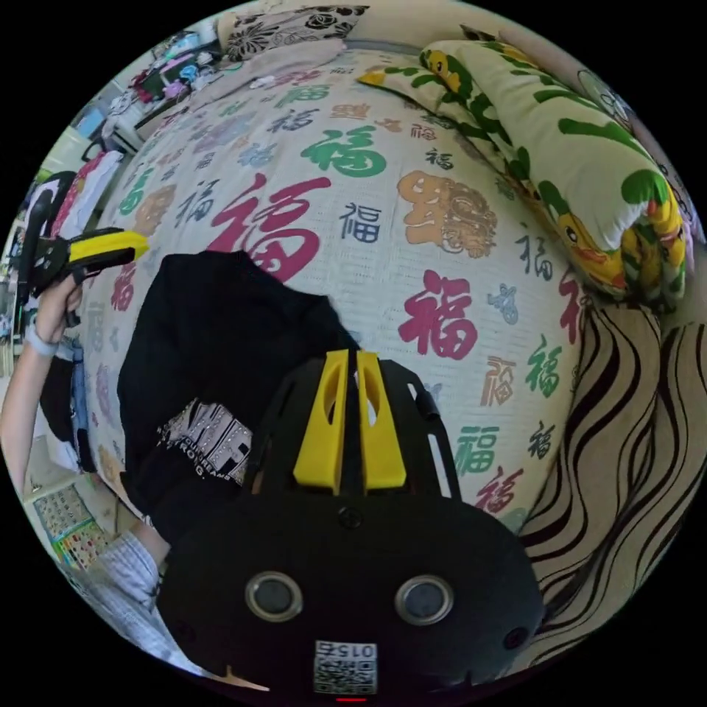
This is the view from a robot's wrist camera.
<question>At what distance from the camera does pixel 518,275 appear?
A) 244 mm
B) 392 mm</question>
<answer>A)</answer>
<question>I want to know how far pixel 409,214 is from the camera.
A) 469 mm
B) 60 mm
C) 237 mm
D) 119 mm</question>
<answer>C)</answer>
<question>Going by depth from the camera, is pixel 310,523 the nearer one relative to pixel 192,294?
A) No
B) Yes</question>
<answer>B)</answer>
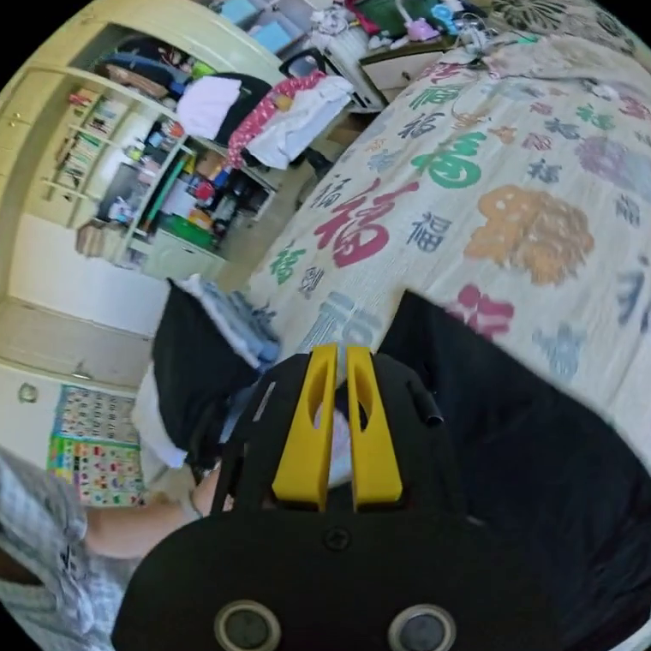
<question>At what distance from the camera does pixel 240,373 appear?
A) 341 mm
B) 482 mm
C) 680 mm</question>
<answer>A)</answer>
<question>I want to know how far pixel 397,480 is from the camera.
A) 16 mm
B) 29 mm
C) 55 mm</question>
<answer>C)</answer>
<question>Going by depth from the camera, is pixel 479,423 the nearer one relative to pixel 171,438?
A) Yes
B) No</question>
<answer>A)</answer>
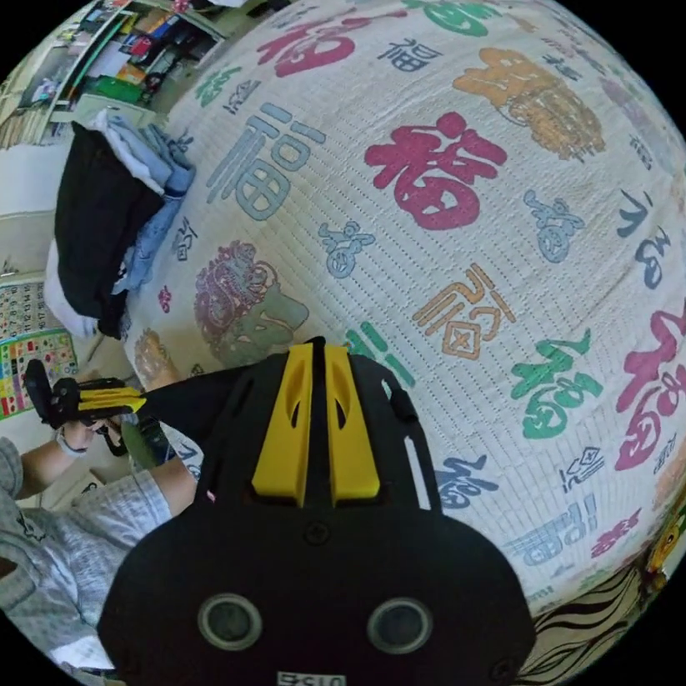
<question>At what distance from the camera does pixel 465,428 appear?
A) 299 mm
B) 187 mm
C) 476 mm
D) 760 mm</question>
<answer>B)</answer>
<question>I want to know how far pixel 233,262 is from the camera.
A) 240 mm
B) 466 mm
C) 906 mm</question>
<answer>A)</answer>
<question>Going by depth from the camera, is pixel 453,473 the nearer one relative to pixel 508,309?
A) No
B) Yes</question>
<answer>A)</answer>
